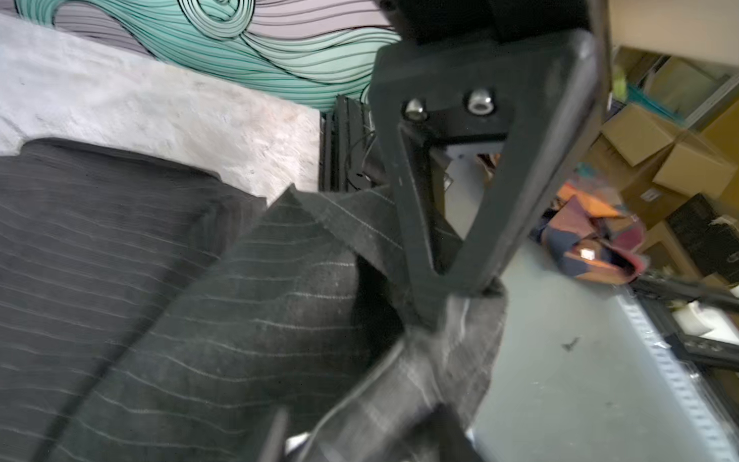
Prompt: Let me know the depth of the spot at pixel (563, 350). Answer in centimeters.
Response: 43.3

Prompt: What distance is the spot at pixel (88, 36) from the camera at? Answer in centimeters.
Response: 53.1

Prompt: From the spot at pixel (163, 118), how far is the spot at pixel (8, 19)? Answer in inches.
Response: 10.0

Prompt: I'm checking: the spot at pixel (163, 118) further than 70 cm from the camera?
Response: nope

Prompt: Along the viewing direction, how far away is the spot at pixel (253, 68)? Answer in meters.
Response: 0.591

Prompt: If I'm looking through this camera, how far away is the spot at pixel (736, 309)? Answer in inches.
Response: 25.7

